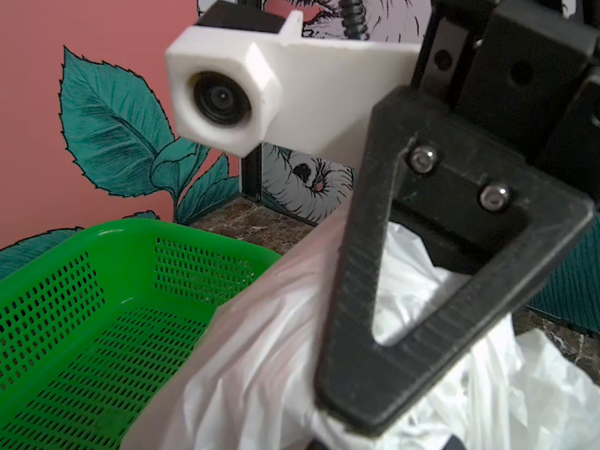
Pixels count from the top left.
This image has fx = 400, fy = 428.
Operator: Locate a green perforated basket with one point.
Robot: (2, 285)
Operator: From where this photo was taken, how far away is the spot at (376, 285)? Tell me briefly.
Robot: About 86 millimeters.
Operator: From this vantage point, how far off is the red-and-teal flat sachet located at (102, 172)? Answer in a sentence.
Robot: The camera can't see the red-and-teal flat sachet from here.
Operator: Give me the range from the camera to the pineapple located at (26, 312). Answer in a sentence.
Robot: I can't find the pineapple in this picture.
